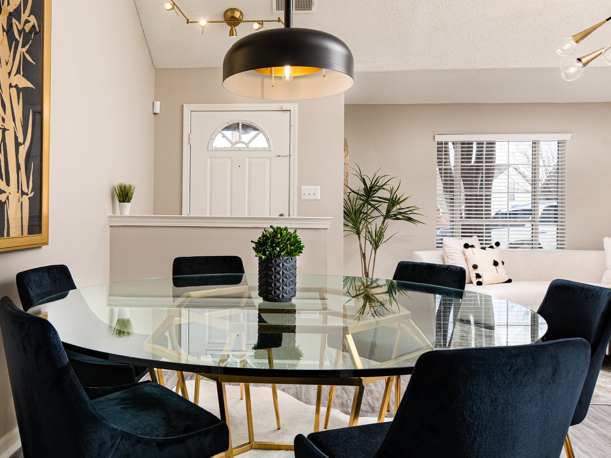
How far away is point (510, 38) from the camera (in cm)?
422

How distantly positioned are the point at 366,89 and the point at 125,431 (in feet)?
14.9

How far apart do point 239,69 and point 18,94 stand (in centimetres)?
101

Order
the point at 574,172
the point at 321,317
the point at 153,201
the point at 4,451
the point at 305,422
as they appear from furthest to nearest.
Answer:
the point at 574,172 → the point at 153,201 → the point at 305,422 → the point at 4,451 → the point at 321,317

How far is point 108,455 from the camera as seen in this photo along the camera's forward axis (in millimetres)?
1062

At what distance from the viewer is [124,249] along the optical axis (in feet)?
10.6

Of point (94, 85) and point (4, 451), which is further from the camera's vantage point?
point (94, 85)

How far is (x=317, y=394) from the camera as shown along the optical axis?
2253 mm

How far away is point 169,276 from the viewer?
8.76 ft

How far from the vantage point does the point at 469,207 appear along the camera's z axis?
5.80 metres

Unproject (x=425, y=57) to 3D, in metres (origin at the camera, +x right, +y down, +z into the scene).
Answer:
(1.04, -1.51, 4.35)

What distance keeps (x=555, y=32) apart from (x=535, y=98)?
139cm

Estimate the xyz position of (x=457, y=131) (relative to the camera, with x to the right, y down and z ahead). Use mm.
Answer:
(1712, -1121, 5739)

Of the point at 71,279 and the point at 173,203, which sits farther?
the point at 173,203

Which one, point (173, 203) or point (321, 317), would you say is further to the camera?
point (173, 203)

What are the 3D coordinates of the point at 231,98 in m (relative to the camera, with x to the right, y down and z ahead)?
(-0.70, -1.21, 4.37)

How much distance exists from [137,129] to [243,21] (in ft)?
4.08

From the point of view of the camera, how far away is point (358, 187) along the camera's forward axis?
18.7ft

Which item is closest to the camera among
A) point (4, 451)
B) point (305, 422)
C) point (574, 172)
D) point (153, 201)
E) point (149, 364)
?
point (149, 364)

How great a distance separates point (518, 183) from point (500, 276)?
1409 millimetres

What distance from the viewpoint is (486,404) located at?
0.85m

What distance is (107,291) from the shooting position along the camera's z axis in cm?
190

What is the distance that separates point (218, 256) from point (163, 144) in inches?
78.6
